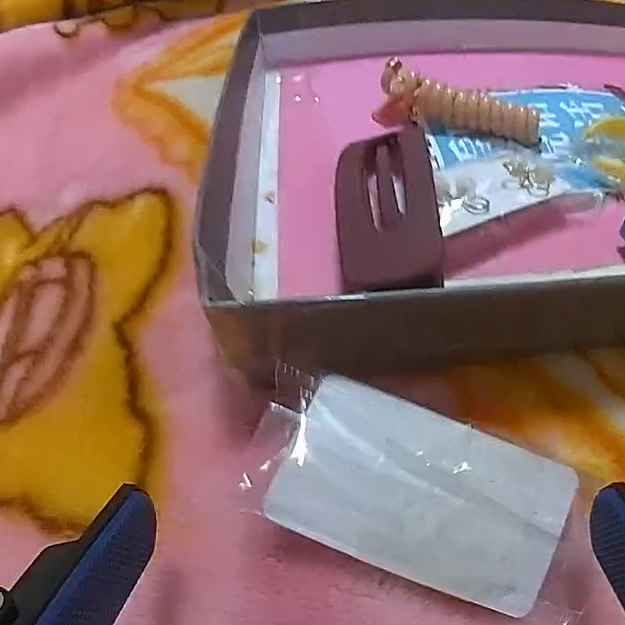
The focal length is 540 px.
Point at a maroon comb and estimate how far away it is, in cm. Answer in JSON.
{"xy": [387, 229], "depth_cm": 16.2}
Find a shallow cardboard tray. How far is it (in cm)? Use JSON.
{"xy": [358, 335], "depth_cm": 13.9}
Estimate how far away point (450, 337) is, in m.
0.14
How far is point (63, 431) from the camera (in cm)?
14.9
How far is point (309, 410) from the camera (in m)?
0.13
